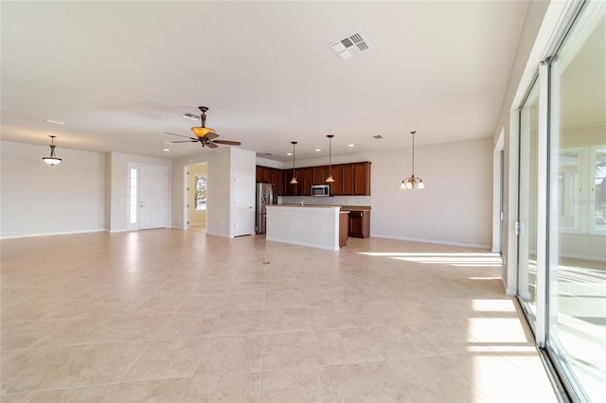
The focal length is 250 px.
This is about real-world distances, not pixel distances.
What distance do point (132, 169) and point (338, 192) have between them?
7170 mm

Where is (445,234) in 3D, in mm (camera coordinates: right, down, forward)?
(3779, 866, 6680)

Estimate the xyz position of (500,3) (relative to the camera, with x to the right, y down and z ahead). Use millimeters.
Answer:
(1554, -1561, 1982)

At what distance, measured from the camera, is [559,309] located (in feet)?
6.11

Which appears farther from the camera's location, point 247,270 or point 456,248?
point 456,248

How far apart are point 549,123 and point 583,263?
1.13 meters

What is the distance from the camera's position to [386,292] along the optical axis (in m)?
3.19

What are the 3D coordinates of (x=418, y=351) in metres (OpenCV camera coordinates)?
(0.90, 1.17, 1.96)

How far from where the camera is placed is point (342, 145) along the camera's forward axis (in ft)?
23.2

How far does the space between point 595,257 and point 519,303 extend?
1.83m

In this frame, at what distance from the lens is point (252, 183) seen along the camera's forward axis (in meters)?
8.17

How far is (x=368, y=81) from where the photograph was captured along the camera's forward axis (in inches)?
128

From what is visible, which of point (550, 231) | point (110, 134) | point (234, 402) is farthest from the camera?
point (110, 134)

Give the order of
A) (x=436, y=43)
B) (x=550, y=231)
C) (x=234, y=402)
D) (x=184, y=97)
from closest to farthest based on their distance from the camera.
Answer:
(x=234, y=402), (x=550, y=231), (x=436, y=43), (x=184, y=97)

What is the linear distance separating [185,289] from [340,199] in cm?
625

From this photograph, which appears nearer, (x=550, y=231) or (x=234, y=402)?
(x=234, y=402)

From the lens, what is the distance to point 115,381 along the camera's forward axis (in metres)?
1.62

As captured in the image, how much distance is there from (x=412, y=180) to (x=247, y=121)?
378 cm

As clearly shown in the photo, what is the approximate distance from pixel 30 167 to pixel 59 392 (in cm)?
875

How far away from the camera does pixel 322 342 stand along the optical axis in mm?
2072

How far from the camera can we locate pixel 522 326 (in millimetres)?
2355

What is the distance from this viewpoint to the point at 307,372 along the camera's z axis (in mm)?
1719

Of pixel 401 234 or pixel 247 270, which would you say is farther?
pixel 401 234
